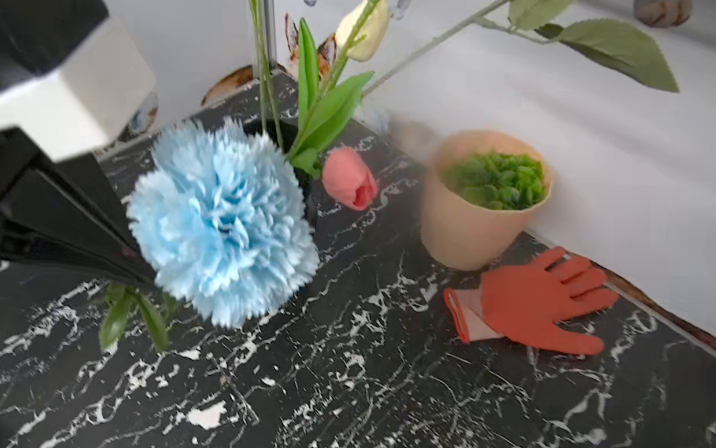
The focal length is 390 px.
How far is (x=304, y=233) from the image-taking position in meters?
0.143

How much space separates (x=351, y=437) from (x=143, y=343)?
264 millimetres

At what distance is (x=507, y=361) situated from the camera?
0.464 m

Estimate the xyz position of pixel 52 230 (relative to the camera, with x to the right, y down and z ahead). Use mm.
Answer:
(-121, 2, 138)

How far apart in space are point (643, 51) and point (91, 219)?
1.022 ft

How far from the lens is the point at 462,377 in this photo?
1.457 feet

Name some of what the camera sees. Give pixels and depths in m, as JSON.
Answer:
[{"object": "blue flower", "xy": [222, 225], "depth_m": 0.118}]

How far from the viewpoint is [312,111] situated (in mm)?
362

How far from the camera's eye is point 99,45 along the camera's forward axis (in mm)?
91

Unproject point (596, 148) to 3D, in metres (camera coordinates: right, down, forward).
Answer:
(0.279, -0.080, 0.527)

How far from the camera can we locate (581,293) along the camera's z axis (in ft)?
1.707

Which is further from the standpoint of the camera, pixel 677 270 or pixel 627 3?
pixel 677 270

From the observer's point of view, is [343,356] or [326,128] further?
[343,356]

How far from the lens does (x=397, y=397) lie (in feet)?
1.378

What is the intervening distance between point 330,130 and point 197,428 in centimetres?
31.2

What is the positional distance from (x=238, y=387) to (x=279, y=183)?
0.342m

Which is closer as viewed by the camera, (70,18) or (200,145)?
(70,18)

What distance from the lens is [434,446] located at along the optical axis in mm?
392
